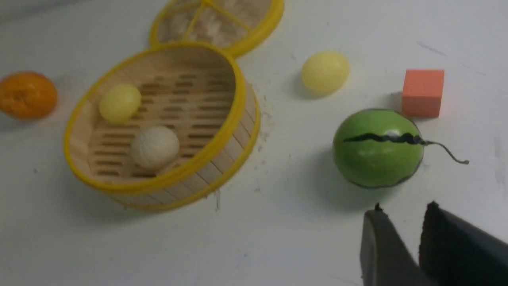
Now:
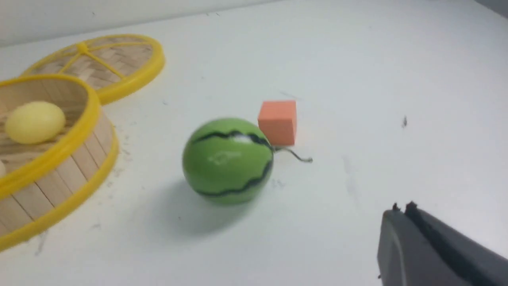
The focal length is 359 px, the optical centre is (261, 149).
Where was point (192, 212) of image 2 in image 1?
[338, 188]
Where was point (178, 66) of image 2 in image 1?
[303, 2]
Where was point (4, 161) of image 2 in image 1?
[170, 126]
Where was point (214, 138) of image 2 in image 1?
[369, 140]
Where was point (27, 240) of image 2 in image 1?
[205, 197]
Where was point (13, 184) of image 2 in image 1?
[196, 165]
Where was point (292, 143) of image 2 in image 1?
[436, 117]
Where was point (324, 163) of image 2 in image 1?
[470, 144]
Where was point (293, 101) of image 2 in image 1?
[441, 71]
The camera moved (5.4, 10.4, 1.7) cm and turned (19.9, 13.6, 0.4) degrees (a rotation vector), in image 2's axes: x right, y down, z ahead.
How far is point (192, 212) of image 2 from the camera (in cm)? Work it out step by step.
Same point in image 1: (338, 188)
Lens distortion: small
Corrected for the turn = (338, 188) rotated by (-19.9, -13.6, -0.4) degrees = (255, 322)
Shift in y = 322 - 212 = 110 px
Pixels from centre = 322 - 149 = 173 px
Depth = (focal length · move down - pixels from centre · move ahead) / shift = (359 · 10.4 - 173 · 1.7) / 110 = (3733.6 - 294.1) / 110 = 3439.5 / 110 = 31.3 cm
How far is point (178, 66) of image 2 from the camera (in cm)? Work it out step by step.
Same point in image 1: (303, 2)
Lens distortion: small
Corrected for the turn = (303, 2) rotated by (-19.9, -13.6, -0.4) degrees = (216, 135)
Shift in y = 135 - 66 = 69 px
Pixels from centre = 135 - 149 = -14 px
Depth = (focal length · move down - pixels from centre · move ahead) / shift = (359 · 10.4 - (-14) · 1.7) / 69 = (3733.6 - (-23.8)) / 69 = 3757.4 / 69 = 54.5 cm
